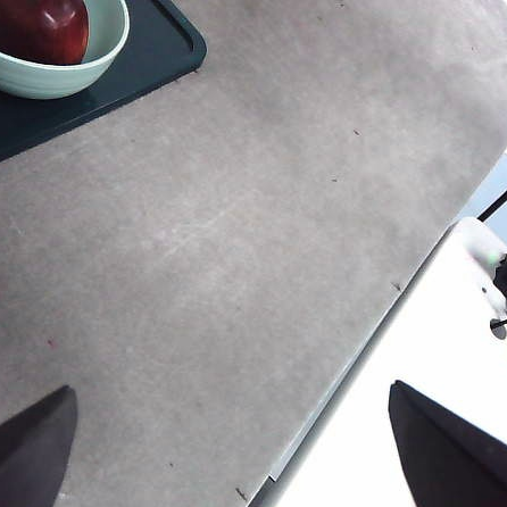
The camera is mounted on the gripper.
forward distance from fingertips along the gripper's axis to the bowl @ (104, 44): 284 millimeters
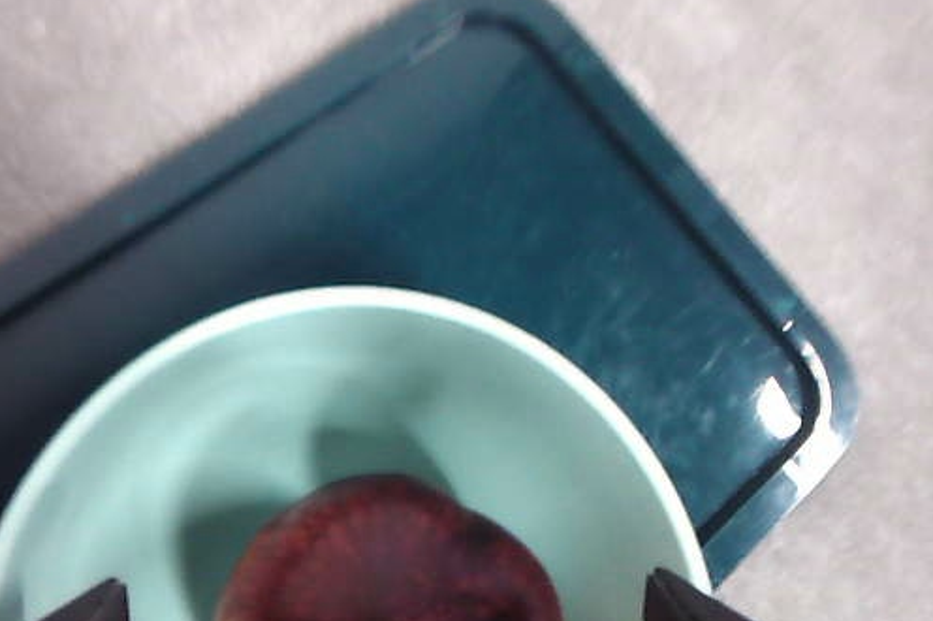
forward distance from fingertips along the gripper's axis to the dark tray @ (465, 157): 130 millimeters
